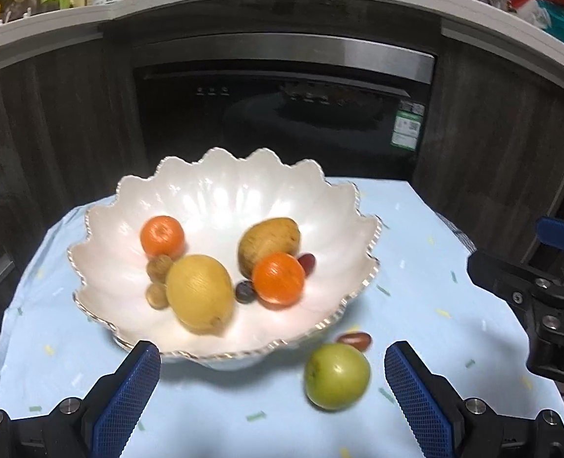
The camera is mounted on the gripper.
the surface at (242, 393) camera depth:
20 centimeters
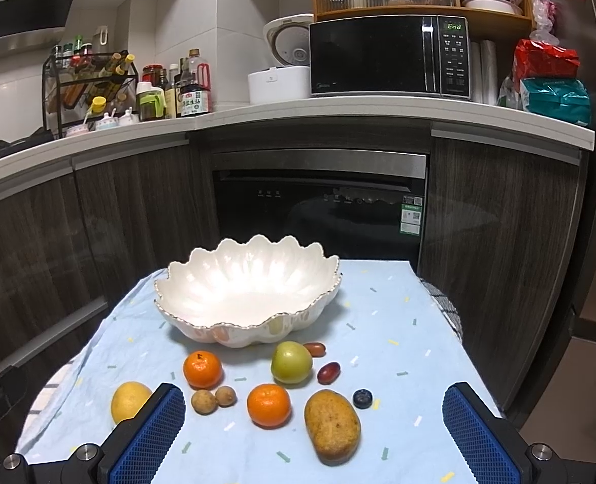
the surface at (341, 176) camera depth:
69 centimeters
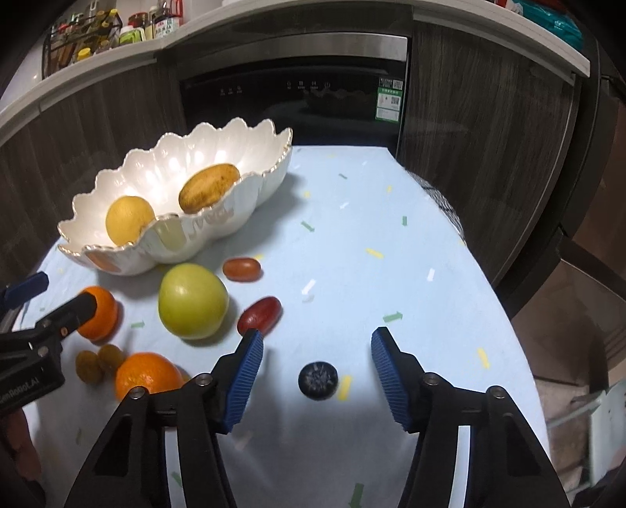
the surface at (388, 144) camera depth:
40 centimeters
